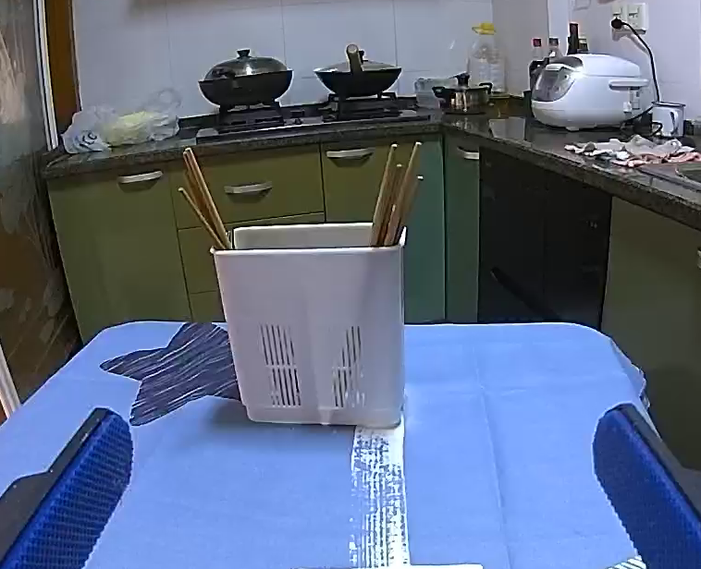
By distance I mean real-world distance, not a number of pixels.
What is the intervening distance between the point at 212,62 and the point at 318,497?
201.9 cm

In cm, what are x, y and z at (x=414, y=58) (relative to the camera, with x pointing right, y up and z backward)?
(26.5, 93.0, -221.1)

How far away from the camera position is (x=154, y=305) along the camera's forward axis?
181.4 centimetres

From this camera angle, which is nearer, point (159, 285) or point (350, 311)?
point (350, 311)

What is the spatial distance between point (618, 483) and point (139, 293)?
1844 mm

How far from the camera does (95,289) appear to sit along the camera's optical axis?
1.750 m

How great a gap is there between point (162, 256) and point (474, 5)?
1.636m

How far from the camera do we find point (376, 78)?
1.862 meters

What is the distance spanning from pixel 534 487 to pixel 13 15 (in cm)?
180.2

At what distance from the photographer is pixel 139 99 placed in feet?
6.696

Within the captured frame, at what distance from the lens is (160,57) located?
2.006m

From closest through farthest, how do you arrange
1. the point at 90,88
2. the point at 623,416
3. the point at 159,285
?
1. the point at 623,416
2. the point at 159,285
3. the point at 90,88

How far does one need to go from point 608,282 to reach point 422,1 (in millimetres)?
1622

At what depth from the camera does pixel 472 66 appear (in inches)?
86.47

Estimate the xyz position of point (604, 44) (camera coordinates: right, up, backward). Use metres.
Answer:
(0.849, 0.794, -1.646)

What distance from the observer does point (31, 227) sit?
1501mm

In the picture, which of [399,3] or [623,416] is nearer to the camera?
[623,416]

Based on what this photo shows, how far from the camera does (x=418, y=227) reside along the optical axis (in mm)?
1894

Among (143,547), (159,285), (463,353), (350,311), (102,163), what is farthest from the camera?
(159,285)

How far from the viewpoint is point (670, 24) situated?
1332 millimetres

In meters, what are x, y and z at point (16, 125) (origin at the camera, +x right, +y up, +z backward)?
(-0.986, 0.458, -1.420)

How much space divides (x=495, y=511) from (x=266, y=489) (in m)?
0.165

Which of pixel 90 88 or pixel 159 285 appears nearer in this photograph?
pixel 159 285
